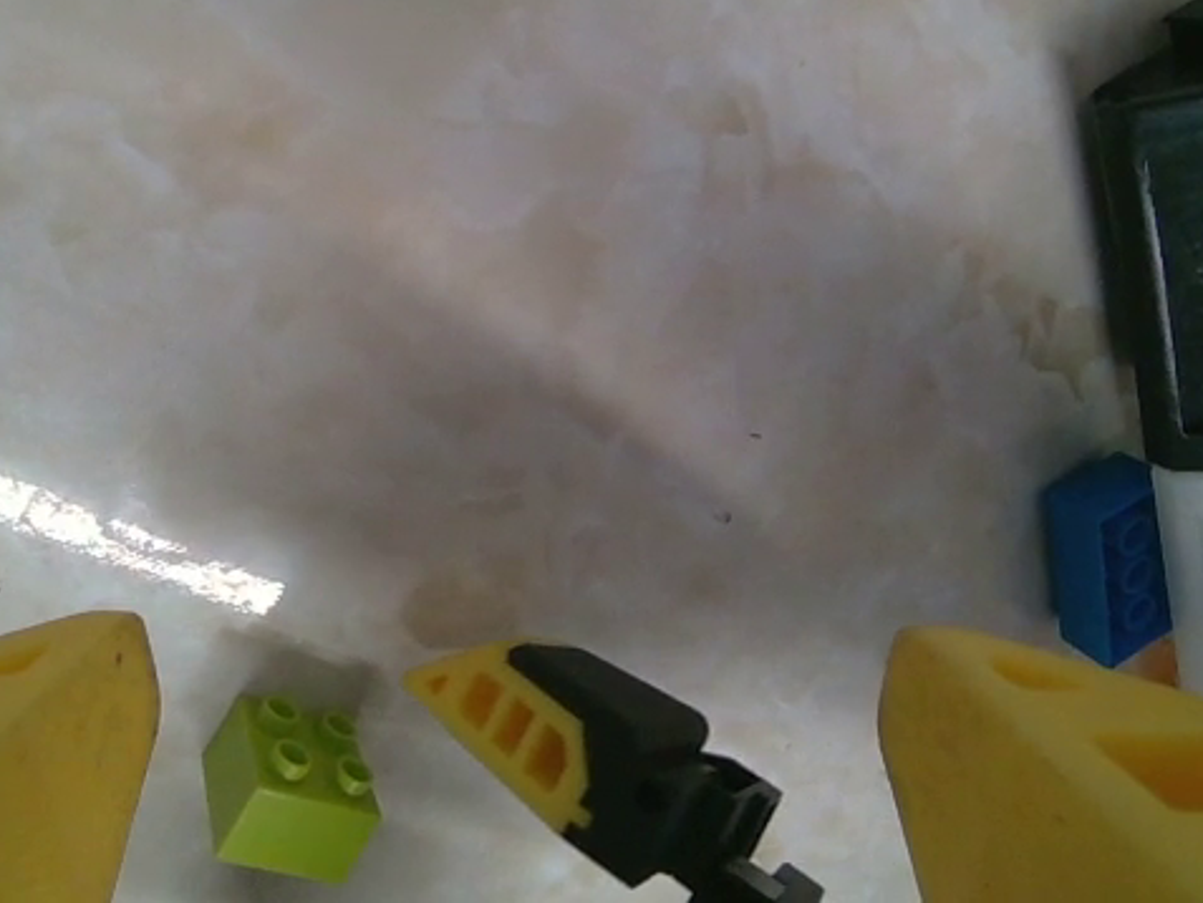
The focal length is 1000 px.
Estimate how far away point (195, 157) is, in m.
0.198
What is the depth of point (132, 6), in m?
0.186
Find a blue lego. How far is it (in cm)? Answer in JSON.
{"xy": [1103, 551], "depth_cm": 31.1}
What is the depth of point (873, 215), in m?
0.264
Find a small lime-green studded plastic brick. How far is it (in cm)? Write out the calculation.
Location: (291, 800)
Endpoints: (205, 771), (376, 802)
Size in pixels = √((376 - 205)² + (802 - 771)²) = 174 px
Real size ≈ 4.0 cm
Distance from the camera = focal length · real size / size in pixels = 1000 · 4.0 / 174 = 23.0 cm
